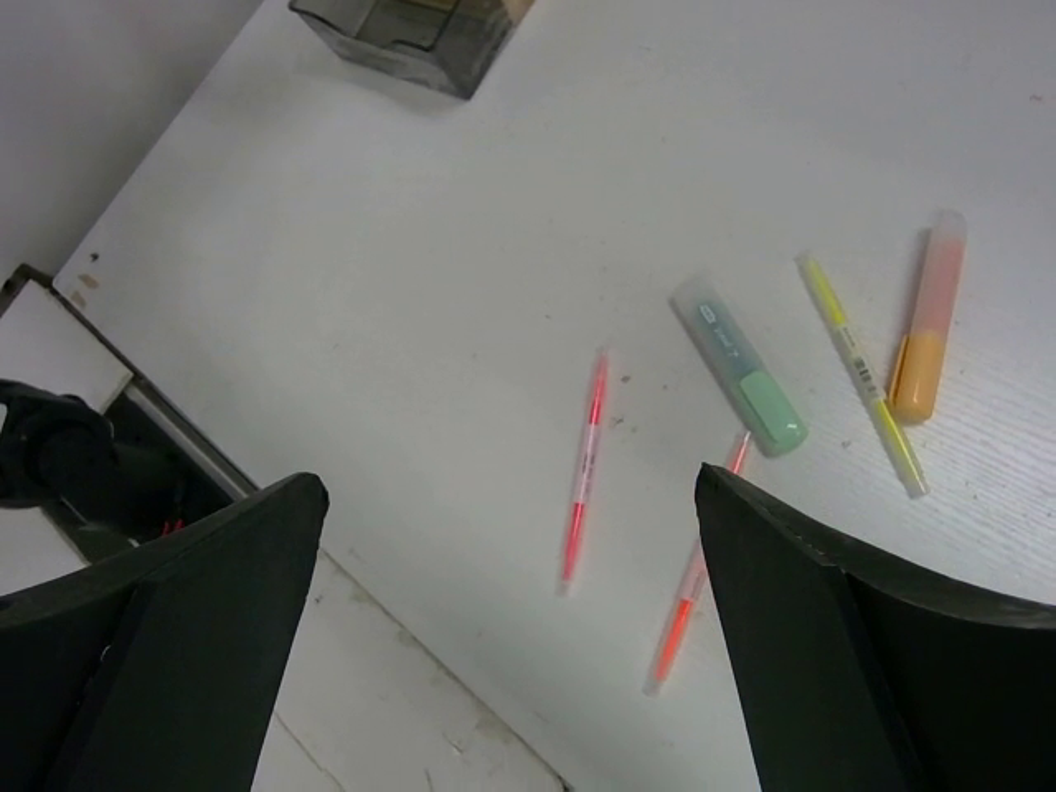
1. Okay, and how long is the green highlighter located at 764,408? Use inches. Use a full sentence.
The true length of the green highlighter located at 764,408, not its pixel size, is 4.6 inches.
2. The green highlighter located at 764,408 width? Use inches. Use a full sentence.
The real width of the green highlighter located at 764,408 is roughly 1.0 inches.
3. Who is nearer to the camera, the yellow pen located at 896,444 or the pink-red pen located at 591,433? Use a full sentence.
Measured from the camera, the closer of the yellow pen located at 896,444 and the pink-red pen located at 591,433 is the yellow pen.
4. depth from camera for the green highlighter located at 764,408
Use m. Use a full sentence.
Along the camera's viewing axis, the green highlighter located at 764,408 is 0.360 metres out.
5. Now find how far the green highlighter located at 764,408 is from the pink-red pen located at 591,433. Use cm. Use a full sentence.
In the real scene, the pink-red pen located at 591,433 and the green highlighter located at 764,408 are separated by 10.2 centimetres, point to point.
